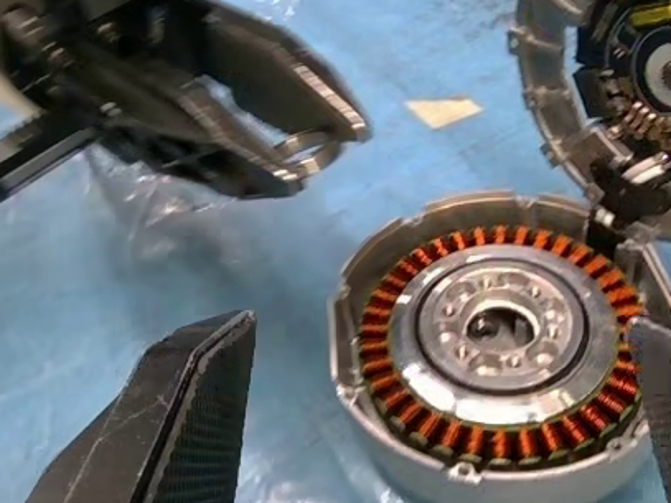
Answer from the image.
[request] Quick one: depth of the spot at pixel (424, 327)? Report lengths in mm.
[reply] 167
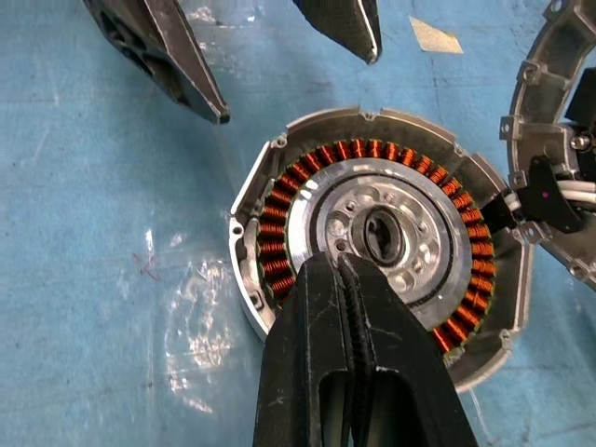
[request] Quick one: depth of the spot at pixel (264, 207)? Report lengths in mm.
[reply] 115
